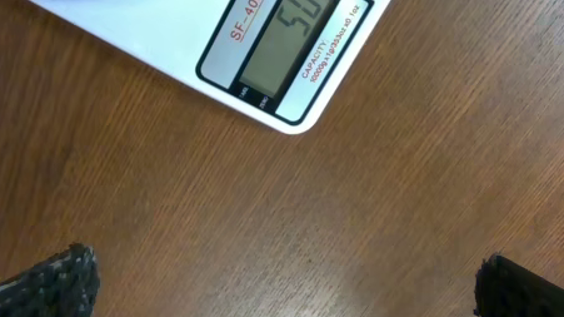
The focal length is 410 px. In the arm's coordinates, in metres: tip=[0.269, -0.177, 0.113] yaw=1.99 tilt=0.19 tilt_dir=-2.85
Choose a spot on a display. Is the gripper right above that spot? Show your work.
Display: pixel (307, 4)
Going straight down, the gripper lands at: (287, 133)
Offset right in the picture ≈ 0.008 m
Offset up in the picture ≈ 0.064 m
Picture right, in the arm's axes = (cos(yaw), sin(yaw)) = (cos(1.99), sin(1.99)) = (-0.407, 0.913)
Picture up, in the arm's axes = (-sin(yaw), cos(yaw)) = (-0.913, -0.407)
Move = offset right × picture right + offset up × picture up = 0.008 × (-0.407, 0.913) + 0.064 × (-0.913, -0.407) = (-0.062, -0.019) m
Goal = tip + move = (0.269, -0.177) + (-0.062, -0.019) = (0.207, -0.196) m
Length of the move = √((-0.062)² + (-0.019)²) = 0.065 m
Lined up (within 0.02 m)? 0.065 ≥ 0.02, so no
